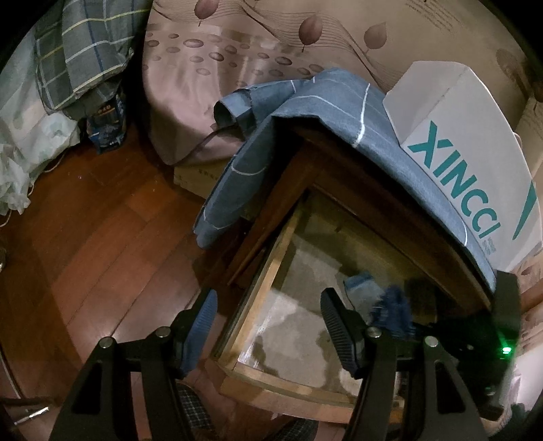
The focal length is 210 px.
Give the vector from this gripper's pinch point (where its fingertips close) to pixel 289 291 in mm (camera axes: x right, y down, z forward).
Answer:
(32, 49, 162)

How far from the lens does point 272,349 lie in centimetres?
24.3

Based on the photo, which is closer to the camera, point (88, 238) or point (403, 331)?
point (403, 331)

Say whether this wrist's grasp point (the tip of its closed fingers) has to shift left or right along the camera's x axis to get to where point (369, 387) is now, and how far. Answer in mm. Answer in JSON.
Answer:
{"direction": "right", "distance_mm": 32}

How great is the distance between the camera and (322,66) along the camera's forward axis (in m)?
0.380

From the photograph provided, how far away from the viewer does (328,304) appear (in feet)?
0.330

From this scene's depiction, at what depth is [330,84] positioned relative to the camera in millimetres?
166

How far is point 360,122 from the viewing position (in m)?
0.118

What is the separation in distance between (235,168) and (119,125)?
687 millimetres

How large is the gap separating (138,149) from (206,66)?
1.380ft

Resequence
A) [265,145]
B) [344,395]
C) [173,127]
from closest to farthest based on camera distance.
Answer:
[265,145]
[344,395]
[173,127]

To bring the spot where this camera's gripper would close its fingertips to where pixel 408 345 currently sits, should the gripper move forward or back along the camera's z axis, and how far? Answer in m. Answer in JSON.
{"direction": "back", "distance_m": 0.067}

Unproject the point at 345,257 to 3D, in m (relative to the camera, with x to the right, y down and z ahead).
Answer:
(0.141, 0.043, 0.362)

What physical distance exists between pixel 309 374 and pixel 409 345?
0.231 metres

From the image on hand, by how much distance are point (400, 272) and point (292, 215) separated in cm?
31.5

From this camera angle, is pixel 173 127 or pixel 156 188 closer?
pixel 173 127

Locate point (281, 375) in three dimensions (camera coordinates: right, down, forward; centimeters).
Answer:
(1.8, 18.6, 22.9)

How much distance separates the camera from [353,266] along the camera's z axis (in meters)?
0.359

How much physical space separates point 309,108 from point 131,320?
526 mm

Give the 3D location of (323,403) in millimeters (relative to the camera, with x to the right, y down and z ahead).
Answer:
(43, 131, 117)

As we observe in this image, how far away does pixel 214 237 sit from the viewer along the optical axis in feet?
1.066

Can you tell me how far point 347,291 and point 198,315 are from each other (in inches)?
11.38

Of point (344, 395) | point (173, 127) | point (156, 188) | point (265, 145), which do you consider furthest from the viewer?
point (156, 188)

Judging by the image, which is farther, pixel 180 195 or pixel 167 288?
pixel 180 195

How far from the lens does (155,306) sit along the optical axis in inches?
16.81

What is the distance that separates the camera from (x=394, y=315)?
0.567ft

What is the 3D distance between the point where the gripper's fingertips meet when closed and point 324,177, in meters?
0.120
